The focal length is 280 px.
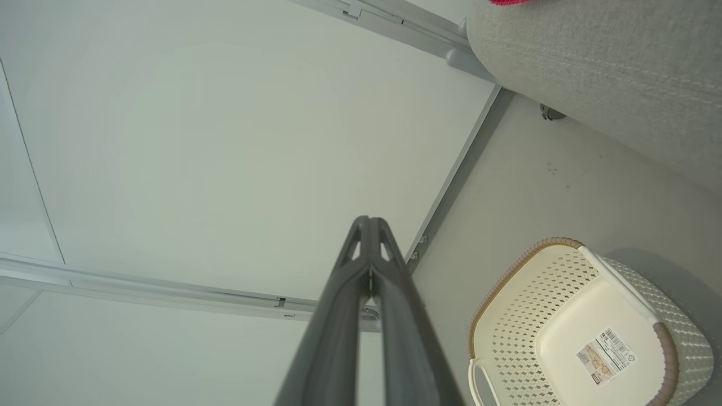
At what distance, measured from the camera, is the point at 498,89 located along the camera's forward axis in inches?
28.41

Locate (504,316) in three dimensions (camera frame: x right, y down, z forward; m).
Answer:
(0.268, 0.211, 0.506)

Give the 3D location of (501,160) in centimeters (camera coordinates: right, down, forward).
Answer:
(38.4, -11.4, 74.5)

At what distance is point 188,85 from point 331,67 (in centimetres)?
35.1

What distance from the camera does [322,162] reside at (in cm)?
80.0

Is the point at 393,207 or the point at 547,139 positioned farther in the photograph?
the point at 393,207

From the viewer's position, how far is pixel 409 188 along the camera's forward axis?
869 mm

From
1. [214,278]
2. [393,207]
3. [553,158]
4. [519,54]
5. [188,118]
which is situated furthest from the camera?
[214,278]

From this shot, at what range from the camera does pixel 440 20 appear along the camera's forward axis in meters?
0.630

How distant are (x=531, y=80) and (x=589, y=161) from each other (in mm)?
324

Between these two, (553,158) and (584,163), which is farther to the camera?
(553,158)

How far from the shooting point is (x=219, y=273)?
39.06 inches

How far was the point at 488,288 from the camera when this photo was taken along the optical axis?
0.698m

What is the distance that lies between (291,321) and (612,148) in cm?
99.7

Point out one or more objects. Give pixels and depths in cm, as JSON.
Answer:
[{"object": "basket", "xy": [586, 327], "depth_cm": 45.6}]

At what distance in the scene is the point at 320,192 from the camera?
0.851 metres

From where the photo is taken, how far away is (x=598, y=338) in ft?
1.419

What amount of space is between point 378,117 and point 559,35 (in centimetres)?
53.2
